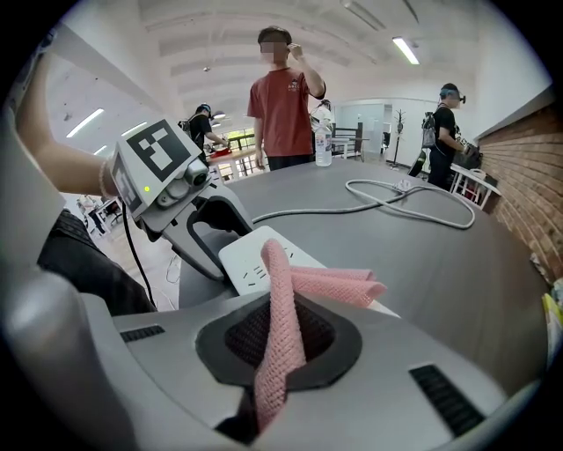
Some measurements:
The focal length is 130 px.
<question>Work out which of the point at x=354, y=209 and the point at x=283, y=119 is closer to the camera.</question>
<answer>point at x=354, y=209</answer>
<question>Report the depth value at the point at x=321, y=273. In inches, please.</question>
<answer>4.9</answer>
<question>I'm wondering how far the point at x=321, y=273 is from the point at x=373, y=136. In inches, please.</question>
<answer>237.8</answer>
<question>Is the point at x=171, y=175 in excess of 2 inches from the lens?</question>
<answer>Yes</answer>
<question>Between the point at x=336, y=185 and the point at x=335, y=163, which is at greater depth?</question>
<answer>point at x=335, y=163</answer>
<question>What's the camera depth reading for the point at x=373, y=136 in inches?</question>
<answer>152.4</answer>
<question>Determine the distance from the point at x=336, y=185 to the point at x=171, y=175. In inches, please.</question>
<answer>15.4</answer>
